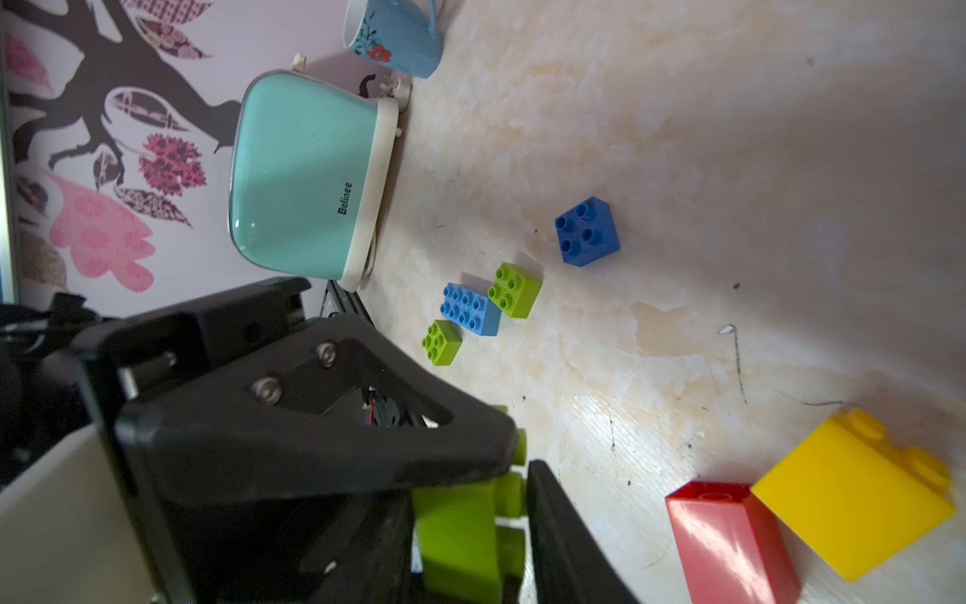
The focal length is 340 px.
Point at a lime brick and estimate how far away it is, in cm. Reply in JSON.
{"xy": [514, 290], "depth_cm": 25.8}
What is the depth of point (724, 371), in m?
0.169
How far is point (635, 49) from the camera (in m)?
0.224
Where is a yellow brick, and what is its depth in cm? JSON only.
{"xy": [860, 496], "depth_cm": 11.2}
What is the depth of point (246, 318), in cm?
10.8
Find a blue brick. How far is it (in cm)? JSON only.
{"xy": [585, 227], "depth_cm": 21.5}
